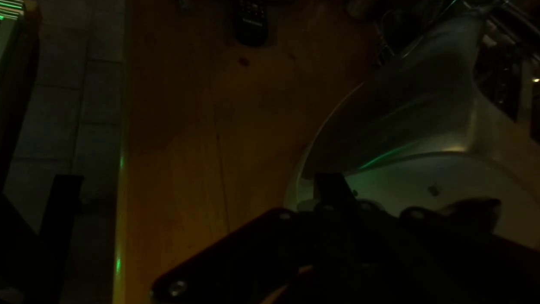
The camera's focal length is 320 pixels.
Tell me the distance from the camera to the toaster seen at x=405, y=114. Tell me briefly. Its depth is about 20.9 centimeters.
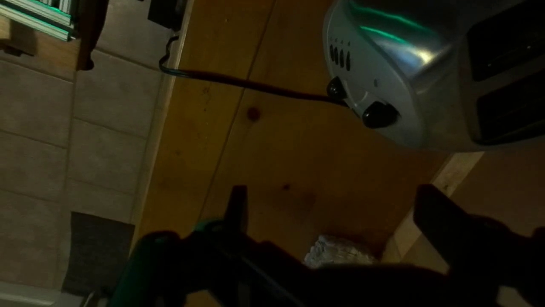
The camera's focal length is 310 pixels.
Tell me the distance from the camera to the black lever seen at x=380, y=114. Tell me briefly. Its depth is about 25.3 centimeters.
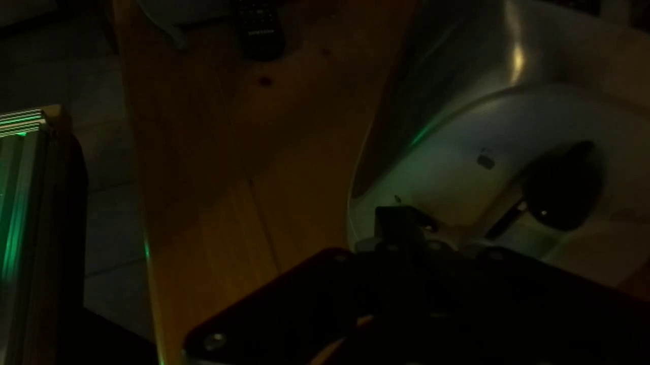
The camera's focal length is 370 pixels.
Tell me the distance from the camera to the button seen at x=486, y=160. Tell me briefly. Its depth is about 13.9 centimeters.
